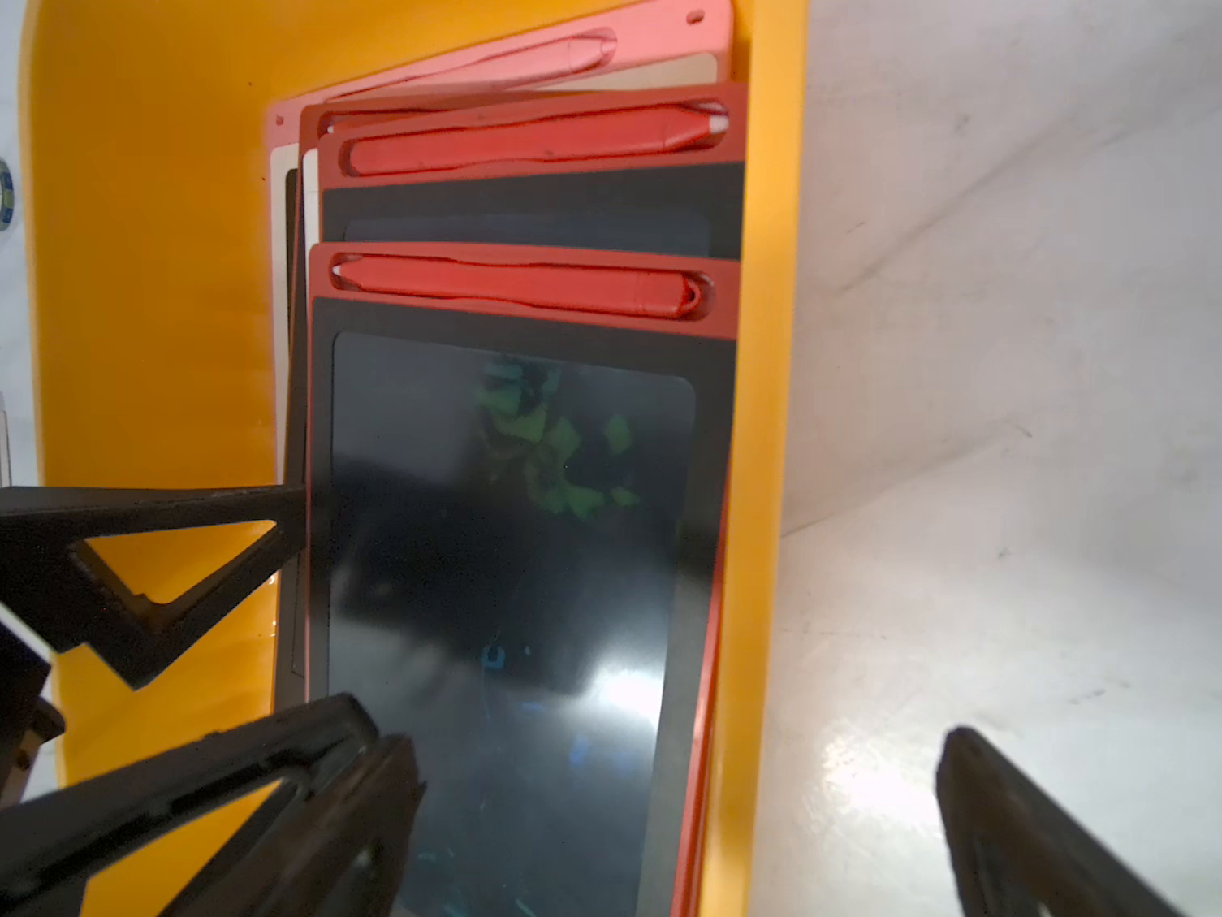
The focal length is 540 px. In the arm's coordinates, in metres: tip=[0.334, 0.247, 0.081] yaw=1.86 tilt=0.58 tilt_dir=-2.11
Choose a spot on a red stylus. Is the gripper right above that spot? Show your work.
Red stylus: at (652, 130)
Where the gripper would land: (719, 716)
Offset right in the image ≈ -0.016 m
Offset up in the image ≈ 0.117 m
Image right, in the arm's axes = (cos(yaw), sin(yaw)) = (cos(1.86), sin(1.86)) = (-0.285, 0.958)
Image up, in the arm's axes = (-sin(yaw), cos(yaw)) = (-0.958, -0.285)
Move = offset right × image right + offset up × image up = -0.016 × (-0.285, 0.958) + 0.117 × (-0.958, -0.285) = (-0.108, -0.049) m
New position = tip + move = (0.334, 0.247) + (-0.108, -0.049) = (0.226, 0.198) m
Distance to move = √((-0.108)² + (-0.049)²) = 0.119 m
Lined up (within 0.02 m)? 0.119 ≥ 0.02, so no
